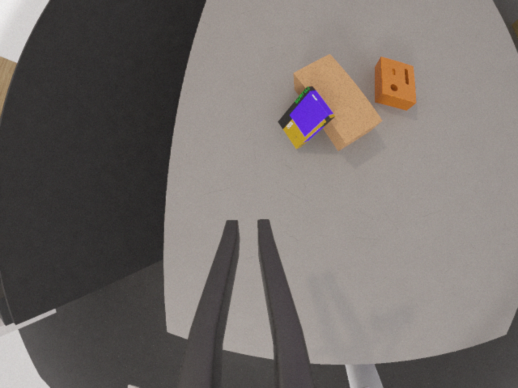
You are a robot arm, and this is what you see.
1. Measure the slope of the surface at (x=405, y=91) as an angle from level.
about 0 deg
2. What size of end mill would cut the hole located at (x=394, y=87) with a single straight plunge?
about 13 millimetres
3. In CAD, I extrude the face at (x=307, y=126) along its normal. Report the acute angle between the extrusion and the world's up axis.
about 51 deg
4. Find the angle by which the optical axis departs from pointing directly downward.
about 10 deg
